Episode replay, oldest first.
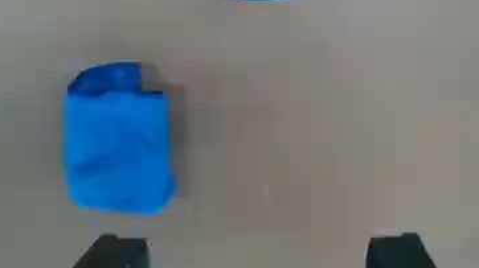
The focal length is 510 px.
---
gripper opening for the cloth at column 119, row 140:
117 mm
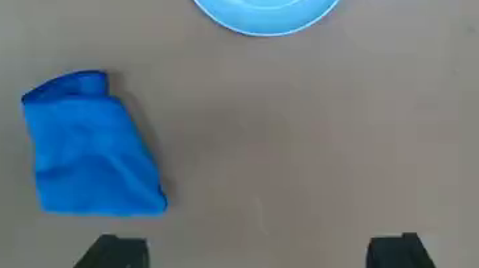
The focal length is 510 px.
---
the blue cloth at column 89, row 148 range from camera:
578 mm
